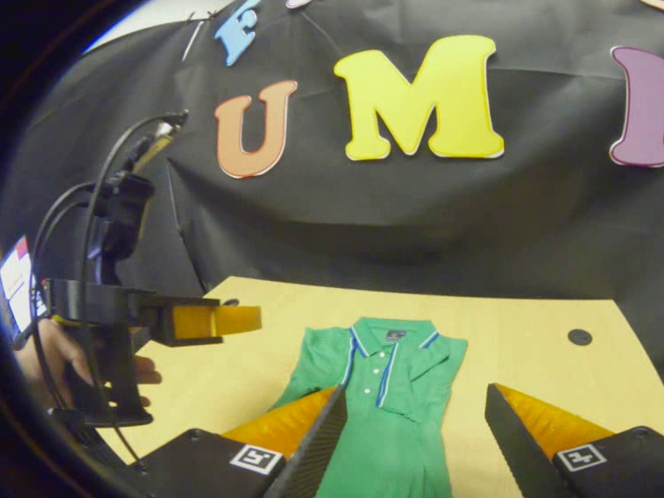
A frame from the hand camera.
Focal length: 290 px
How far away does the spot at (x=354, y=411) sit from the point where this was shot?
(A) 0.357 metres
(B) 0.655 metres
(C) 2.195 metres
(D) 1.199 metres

(A)

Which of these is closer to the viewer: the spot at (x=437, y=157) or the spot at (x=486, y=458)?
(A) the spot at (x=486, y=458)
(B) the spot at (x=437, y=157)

(A)

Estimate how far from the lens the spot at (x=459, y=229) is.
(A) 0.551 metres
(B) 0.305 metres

(A)

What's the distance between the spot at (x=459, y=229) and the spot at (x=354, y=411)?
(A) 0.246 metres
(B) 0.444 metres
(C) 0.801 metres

(B)

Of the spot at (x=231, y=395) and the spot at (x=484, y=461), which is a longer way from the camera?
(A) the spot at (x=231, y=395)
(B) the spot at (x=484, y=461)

(A)

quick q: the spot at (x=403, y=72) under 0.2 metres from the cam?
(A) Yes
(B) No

(B)

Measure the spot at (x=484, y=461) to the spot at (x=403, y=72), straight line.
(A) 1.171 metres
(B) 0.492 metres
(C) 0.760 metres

(C)

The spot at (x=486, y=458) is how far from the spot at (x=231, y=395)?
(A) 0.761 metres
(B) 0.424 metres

(B)

